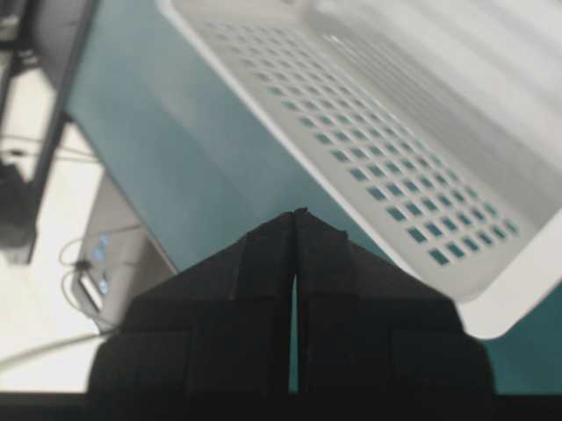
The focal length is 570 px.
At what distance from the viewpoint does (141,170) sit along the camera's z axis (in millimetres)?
553

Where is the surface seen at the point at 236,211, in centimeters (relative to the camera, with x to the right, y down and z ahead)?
(-3.4, -0.6, 47.2)

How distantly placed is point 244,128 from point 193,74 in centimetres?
7.7

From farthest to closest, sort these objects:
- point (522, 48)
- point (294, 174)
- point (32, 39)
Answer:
1. point (32, 39)
2. point (294, 174)
3. point (522, 48)

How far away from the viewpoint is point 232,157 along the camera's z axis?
0.469 meters

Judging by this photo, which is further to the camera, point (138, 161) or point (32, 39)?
point (32, 39)

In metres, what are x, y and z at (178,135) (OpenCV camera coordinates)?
(-0.088, -0.075, 0.512)

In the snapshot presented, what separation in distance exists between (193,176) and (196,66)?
9.5 centimetres

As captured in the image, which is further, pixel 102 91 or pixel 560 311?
pixel 102 91

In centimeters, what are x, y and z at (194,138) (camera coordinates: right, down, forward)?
(-7.2, -7.0, 49.8)

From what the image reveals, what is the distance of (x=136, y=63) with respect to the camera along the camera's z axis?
541 millimetres

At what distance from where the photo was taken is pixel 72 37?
0.612m

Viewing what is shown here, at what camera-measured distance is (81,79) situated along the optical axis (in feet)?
2.012

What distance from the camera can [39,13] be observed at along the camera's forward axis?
66.0 cm

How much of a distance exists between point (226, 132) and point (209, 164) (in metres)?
0.034

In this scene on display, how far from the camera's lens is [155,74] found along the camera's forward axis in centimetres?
52.3

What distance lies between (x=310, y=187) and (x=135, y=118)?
22.2 centimetres

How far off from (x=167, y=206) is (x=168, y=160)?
0.142ft

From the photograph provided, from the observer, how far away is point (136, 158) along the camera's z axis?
556 millimetres

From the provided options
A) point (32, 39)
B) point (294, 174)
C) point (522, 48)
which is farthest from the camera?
point (32, 39)

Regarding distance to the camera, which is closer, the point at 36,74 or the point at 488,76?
the point at 488,76

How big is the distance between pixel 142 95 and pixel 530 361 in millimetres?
398

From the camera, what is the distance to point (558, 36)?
0.280 m
